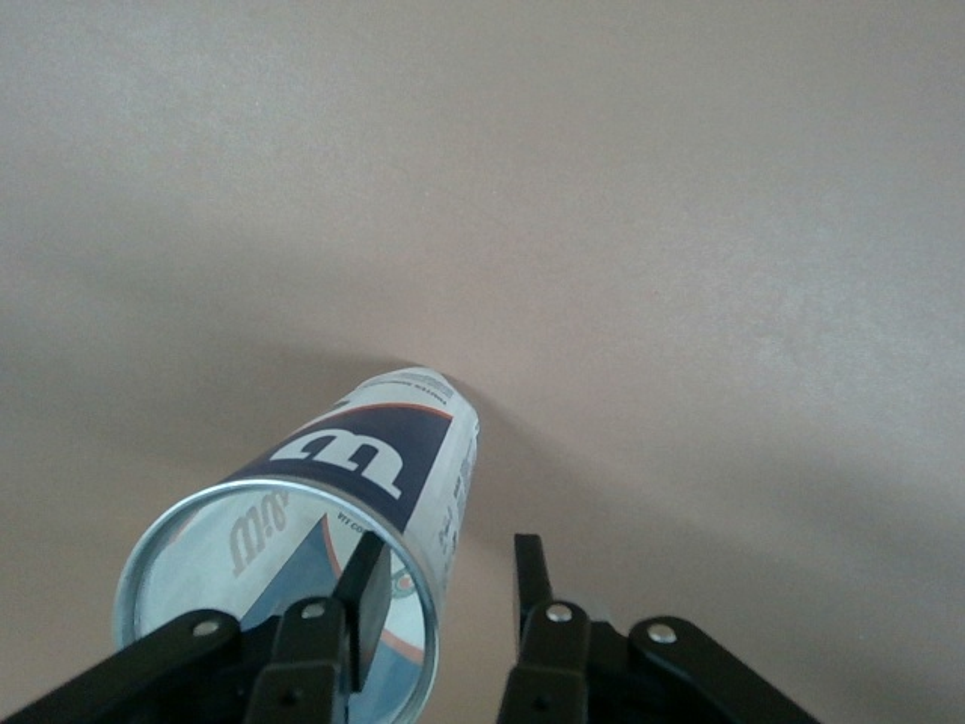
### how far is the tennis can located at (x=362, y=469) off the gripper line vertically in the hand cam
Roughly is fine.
Up: 4cm

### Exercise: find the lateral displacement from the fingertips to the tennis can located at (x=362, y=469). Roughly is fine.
Left: 2cm

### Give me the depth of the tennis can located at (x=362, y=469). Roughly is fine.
Roughly 15cm

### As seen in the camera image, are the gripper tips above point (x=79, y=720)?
Yes

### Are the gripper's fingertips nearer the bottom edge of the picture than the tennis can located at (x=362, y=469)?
Yes

